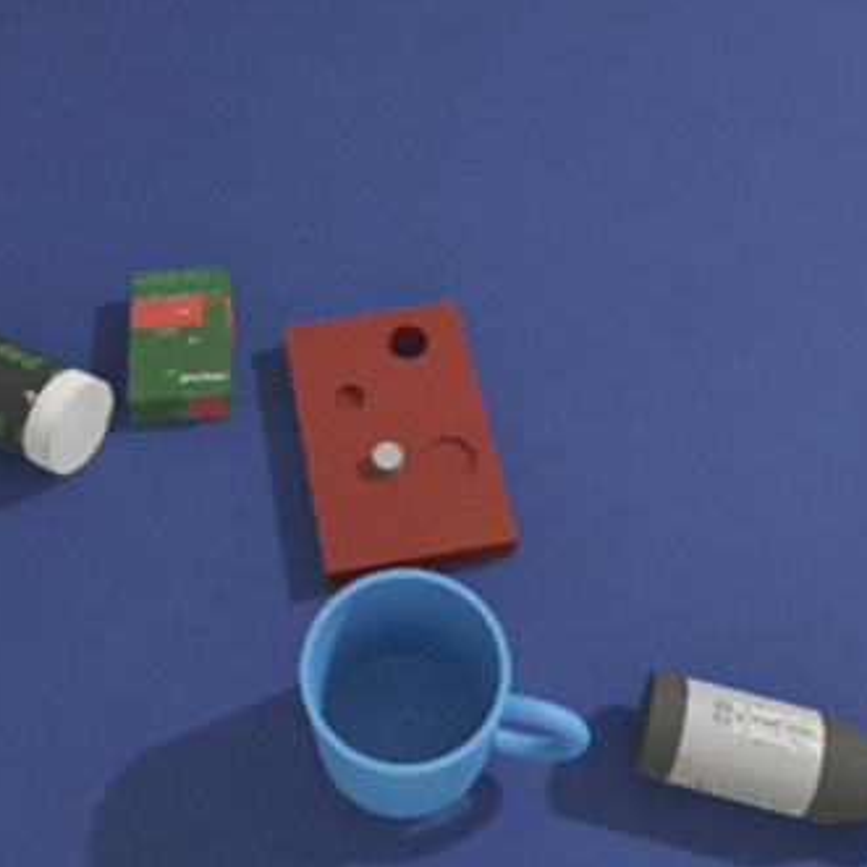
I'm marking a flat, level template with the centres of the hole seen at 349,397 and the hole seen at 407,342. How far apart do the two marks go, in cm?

5

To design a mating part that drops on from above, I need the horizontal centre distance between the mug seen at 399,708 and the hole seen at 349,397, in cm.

17

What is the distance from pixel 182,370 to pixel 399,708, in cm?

21

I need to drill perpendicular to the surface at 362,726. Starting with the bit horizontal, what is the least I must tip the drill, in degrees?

90

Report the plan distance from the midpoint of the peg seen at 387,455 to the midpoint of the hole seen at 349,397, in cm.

4

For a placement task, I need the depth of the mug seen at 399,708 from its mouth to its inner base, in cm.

9

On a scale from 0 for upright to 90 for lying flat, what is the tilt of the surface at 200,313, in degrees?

90

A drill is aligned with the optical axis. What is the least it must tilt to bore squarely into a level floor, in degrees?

30

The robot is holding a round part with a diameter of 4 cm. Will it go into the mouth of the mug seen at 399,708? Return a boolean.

True

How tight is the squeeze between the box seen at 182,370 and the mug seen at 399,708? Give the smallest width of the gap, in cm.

15

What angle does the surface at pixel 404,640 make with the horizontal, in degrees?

87

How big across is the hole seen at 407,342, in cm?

2

